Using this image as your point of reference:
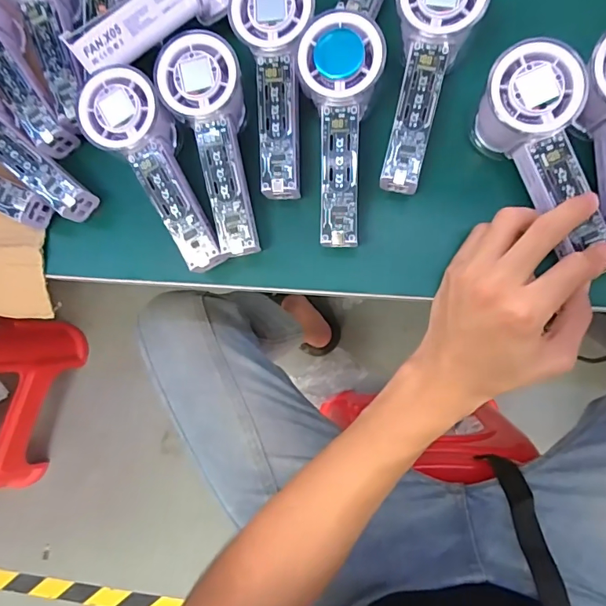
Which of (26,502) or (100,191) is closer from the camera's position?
(100,191)

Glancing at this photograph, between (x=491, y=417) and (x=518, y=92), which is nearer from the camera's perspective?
(x=518, y=92)

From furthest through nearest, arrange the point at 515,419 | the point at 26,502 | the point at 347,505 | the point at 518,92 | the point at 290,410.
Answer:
the point at 26,502
the point at 515,419
the point at 290,410
the point at 347,505
the point at 518,92

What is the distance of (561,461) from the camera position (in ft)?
1.602

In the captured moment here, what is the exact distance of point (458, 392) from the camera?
0.302 metres

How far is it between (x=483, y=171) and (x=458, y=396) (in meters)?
0.170

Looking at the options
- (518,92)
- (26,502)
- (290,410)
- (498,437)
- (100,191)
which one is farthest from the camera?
(26,502)

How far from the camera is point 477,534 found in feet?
1.489

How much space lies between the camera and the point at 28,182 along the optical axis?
34.3cm

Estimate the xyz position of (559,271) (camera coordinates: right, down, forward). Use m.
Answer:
(0.146, -0.018, 0.265)

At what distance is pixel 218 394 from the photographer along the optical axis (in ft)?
1.683

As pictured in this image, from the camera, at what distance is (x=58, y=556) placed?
4.127ft

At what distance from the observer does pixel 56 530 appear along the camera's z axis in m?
1.264

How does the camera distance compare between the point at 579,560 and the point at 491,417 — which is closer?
the point at 579,560

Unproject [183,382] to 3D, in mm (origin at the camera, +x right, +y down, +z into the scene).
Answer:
(-134, 89, 519)

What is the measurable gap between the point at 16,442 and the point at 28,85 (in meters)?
0.966

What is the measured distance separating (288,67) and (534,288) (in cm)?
21.6

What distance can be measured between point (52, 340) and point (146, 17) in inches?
38.16

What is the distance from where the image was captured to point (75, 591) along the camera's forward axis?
1162 millimetres

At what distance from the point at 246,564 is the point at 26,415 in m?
0.949

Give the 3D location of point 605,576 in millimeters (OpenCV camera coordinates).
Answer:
(280, 253, 430)

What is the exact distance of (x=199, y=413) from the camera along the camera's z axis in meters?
0.505

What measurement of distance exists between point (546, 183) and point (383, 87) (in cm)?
13.4
